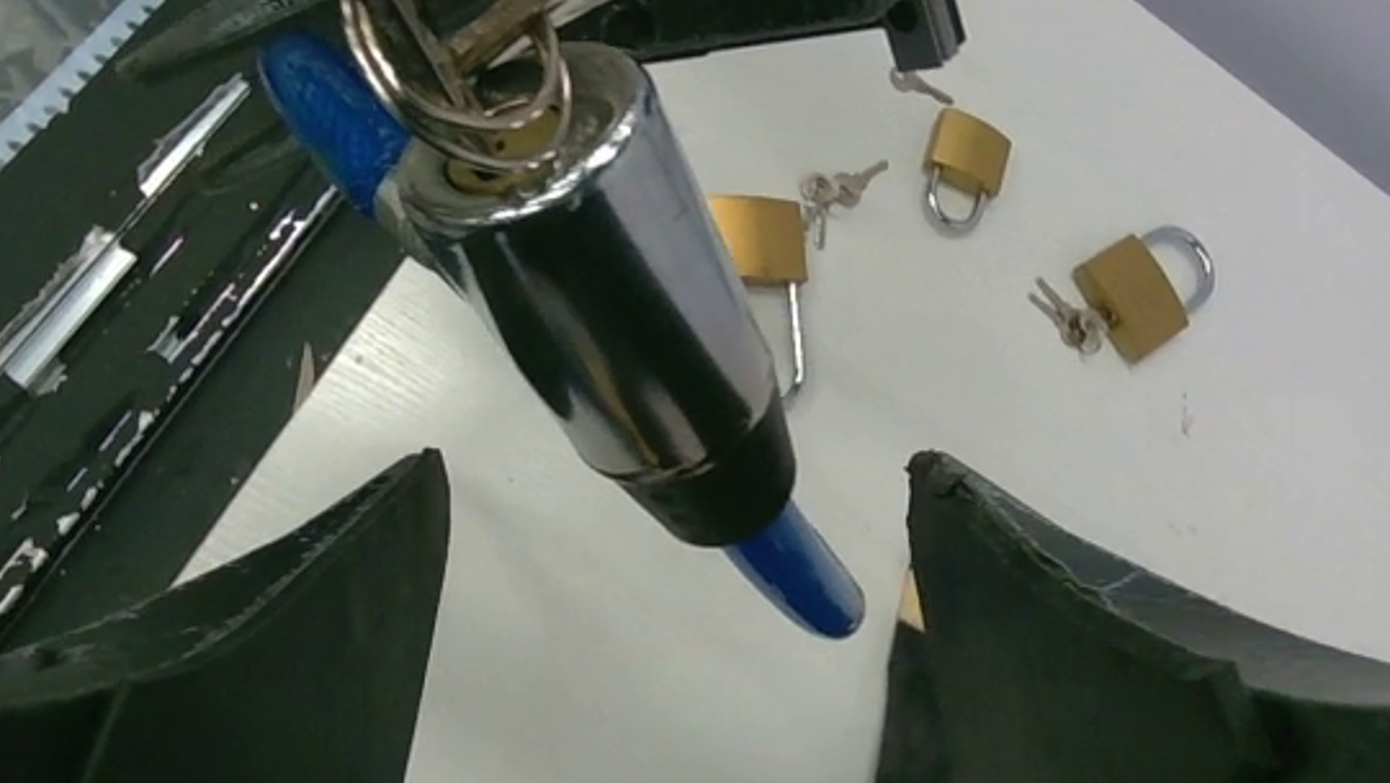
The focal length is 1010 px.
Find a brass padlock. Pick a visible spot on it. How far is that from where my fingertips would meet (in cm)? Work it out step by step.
Where the fingertips would meet: pixel (679, 472), depth: about 14.9 cm
Brass padlock: pixel (969, 150), depth: about 58.7 cm
Ahead = object depth - fingertip depth = 58.7 - 14.9 = 43.8 cm
Right of the fingertips: about 16.4 cm
Down from the fingertips: about -13.8 cm
Straight-line distance = sqrt(ahead^2 + right^2 + down^2) = sqrt(43.8^2 + 16.4^2 + (-13.8)^2) = 48.8 cm
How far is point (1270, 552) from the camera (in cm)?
60.4
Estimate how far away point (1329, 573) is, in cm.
61.4
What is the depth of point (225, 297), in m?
0.447
